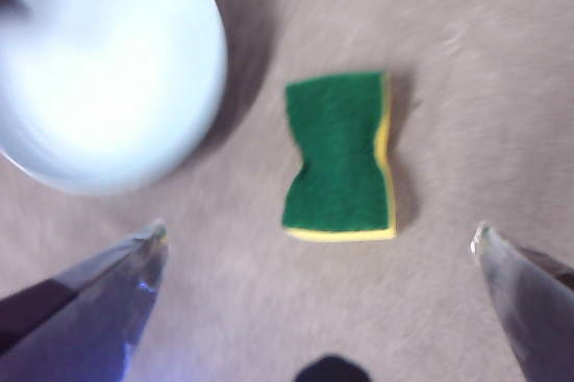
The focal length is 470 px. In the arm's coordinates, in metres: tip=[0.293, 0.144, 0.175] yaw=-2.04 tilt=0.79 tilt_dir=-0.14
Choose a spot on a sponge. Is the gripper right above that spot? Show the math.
Sponge: pixel (340, 156)
Spot straight below the gripper: (409, 284)
Gap right in the picture ≈ -0.031 m
Gap up in the picture ≈ 0.070 m
Picture right, in the arm's axes = (cos(yaw), sin(yaw)) = (cos(-2.04), sin(-2.04)) = (-0.452, -0.892)
Picture up, in the arm's axes = (-sin(yaw), cos(yaw)) = (0.892, -0.452)
Move = gap right · picture right + gap up · picture up = -0.031 · (-0.452, -0.892) + 0.070 · (0.892, -0.452) = (0.076, -0.004) m
New position = tip + move = (0.293, 0.144) + (0.076, -0.004) = (0.369, 0.140) m
Length of the move = √(0.076² + (-0.004)²) = 0.076 m
Lined up (within 0.02 m)? 0.076 ≥ 0.02, so no
